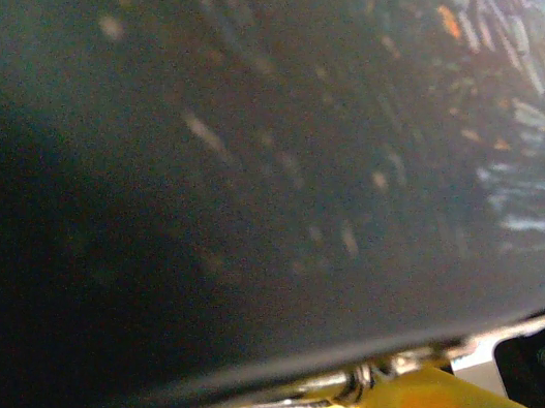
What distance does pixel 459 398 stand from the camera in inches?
2.33

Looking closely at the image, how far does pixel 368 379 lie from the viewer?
0.235 feet

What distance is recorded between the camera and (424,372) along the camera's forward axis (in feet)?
0.214

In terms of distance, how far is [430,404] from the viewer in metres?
0.062

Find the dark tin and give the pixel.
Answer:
(268, 153)
